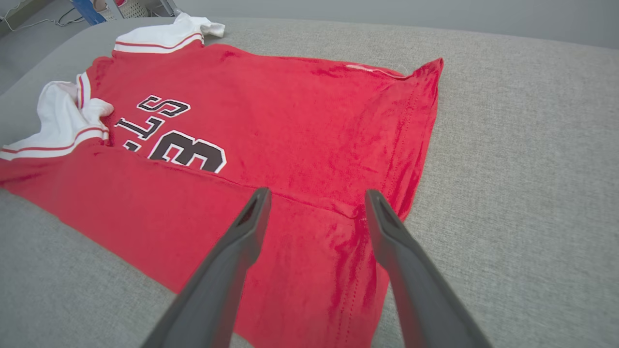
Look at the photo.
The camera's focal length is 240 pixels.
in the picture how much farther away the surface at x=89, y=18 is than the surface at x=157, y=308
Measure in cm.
~124.2 centimetres

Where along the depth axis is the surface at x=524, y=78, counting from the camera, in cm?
~20.5 centimetres

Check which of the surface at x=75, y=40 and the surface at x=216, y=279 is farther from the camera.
the surface at x=75, y=40

